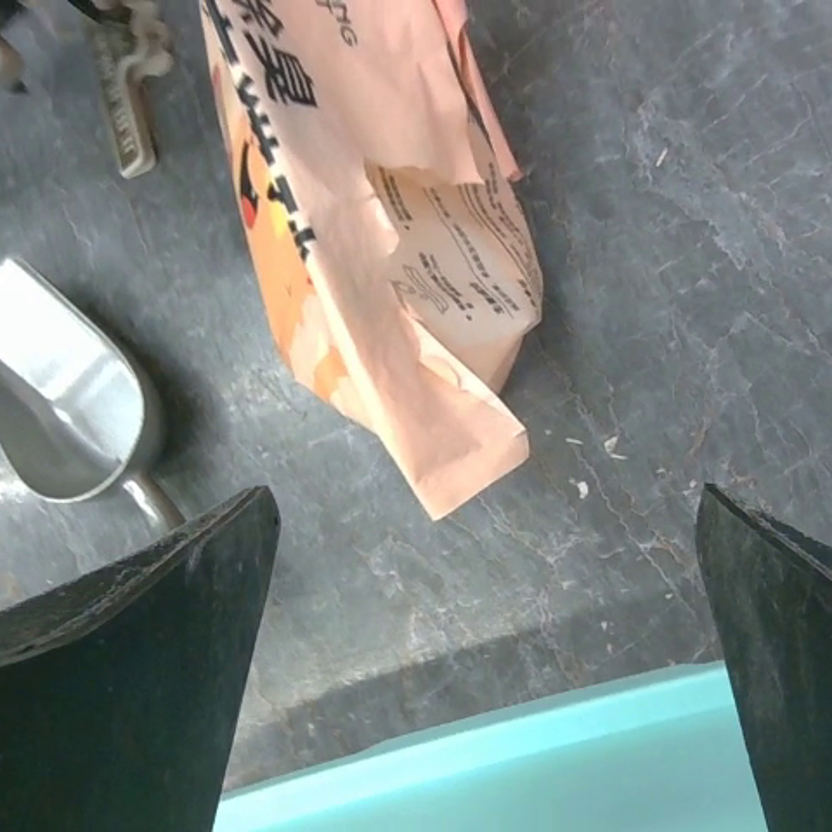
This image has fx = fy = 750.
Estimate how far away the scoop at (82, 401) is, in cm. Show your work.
Actual size ≈ 7.8 cm
Edge pixels: (15, 469), (127, 356)
Size in the image = sqrt((127 - 15)^2 + (469 - 356)^2) = 159 px
Depth = focal length * actual size / size in the image = 750 * 7.8 / 159 = 36.8 cm
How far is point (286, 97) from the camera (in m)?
0.22
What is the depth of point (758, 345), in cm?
35.3
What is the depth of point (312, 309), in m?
0.28
